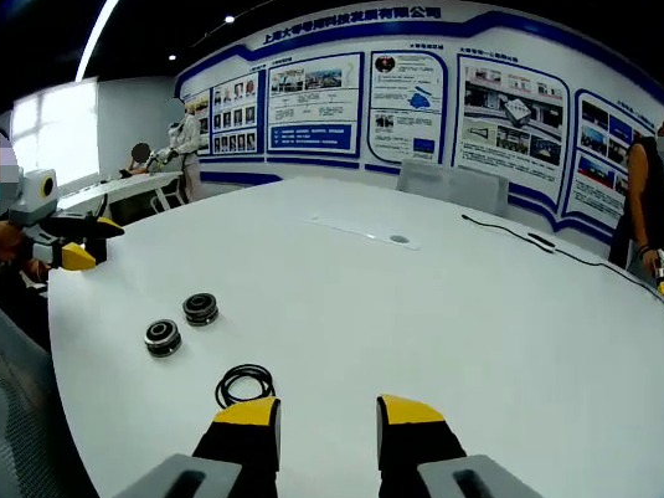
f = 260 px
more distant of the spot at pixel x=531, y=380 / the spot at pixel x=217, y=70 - the spot at pixel x=217, y=70
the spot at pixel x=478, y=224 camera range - 2.4ft
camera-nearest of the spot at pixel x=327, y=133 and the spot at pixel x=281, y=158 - the spot at pixel x=327, y=133
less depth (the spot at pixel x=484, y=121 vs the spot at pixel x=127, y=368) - the spot at pixel x=127, y=368
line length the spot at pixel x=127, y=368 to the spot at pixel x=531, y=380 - 1.4ft
